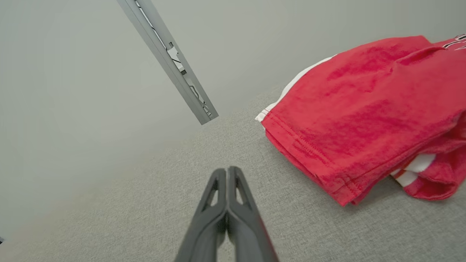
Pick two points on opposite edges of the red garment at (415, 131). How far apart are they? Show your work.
Actual size ≈ 16.1 cm
Edge pixels: (337, 54), (463, 178)
Size in pixels = √((463 − 337)² + (178 − 54)²) = 177 px
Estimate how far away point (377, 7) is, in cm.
65.9
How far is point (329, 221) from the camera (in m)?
0.188
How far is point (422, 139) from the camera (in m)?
0.162
